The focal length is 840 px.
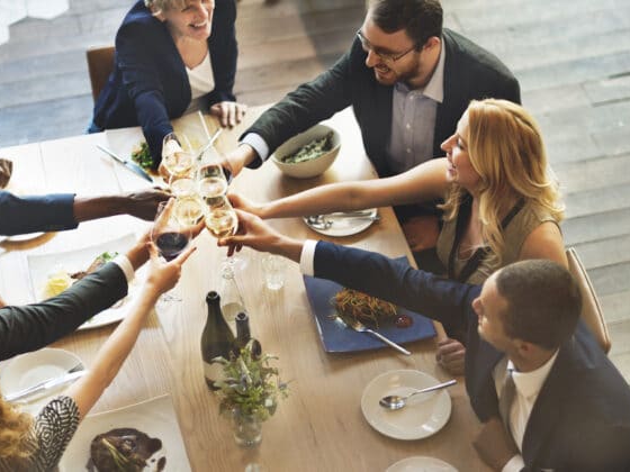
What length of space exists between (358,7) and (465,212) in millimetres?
2758

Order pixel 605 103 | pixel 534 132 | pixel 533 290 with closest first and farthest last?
pixel 533 290 < pixel 534 132 < pixel 605 103

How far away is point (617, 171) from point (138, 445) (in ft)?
9.24

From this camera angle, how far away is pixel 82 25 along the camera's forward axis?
15.7 feet

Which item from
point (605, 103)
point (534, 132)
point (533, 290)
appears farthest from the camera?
point (605, 103)

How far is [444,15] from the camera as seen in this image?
4780 millimetres

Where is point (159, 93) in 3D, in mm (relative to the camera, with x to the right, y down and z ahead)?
(-537, -491, 2885)

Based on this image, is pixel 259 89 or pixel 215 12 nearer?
pixel 215 12

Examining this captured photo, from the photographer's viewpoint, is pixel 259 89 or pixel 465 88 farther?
pixel 259 89

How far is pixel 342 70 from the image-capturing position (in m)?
2.80

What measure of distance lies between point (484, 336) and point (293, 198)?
836 mm

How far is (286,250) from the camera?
227 cm

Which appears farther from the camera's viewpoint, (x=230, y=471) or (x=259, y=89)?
(x=259, y=89)

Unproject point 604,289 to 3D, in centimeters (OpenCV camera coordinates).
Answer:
(121, 22, 349)

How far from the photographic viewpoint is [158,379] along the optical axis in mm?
2129

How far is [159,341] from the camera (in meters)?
2.22

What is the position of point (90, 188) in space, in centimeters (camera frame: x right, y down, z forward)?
(-71, -15, 266)

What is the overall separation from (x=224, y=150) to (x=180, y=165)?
1.12 feet

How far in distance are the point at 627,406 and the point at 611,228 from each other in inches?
81.9

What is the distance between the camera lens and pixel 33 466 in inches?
69.7

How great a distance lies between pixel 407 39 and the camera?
2519 mm

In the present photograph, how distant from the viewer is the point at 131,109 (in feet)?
9.83

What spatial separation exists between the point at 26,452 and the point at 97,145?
1304 mm
